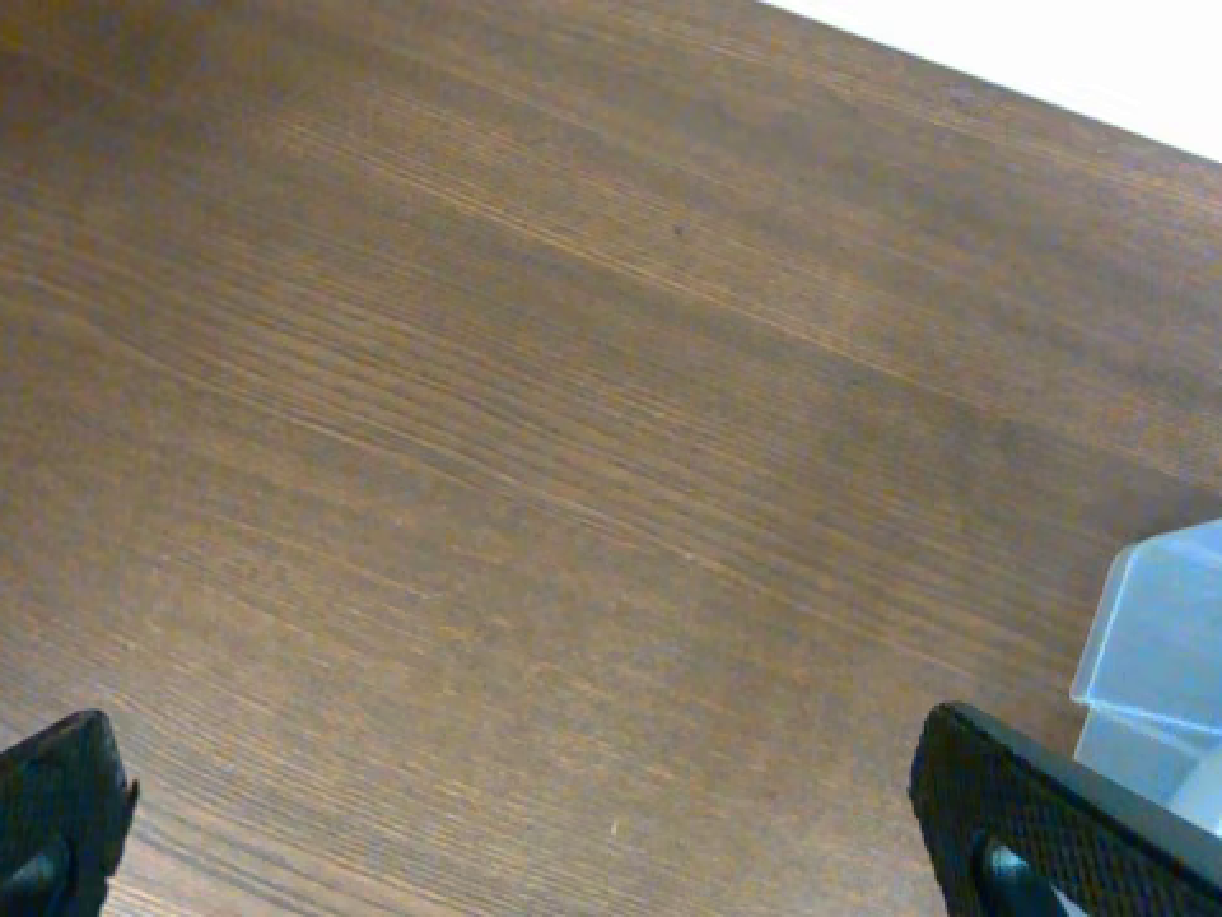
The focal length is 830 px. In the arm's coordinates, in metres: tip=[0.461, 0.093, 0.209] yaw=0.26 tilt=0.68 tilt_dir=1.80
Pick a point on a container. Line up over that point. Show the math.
Container: pixel (1207, 676)
Spot straight below the gripper: (511, 683)
Offset right in the image ≈ 0.260 m
Offset up in the image ≈ 0.006 m
Image right, in the arm's axes = (cos(yaw), sin(yaw)) = (cos(0.26), sin(0.26)) = (0.966, 0.257)
Image up, in the arm's axes = (-sin(yaw), cos(yaw)) = (-0.257, 0.966)
Move = offset right * image right + offset up * image up = 0.260 * (0.966, 0.257) + 0.006 * (-0.257, 0.966) = (0.250, 0.073) m
Goal = tip + move = (0.461, 0.093) + (0.250, 0.073) = (0.711, 0.166) m
Distance to move = sqrt(0.250^2 + 0.073^2) = 0.260 m
Lined up before moving (within 0.02 m)? 0.260 >= 0.02, so no
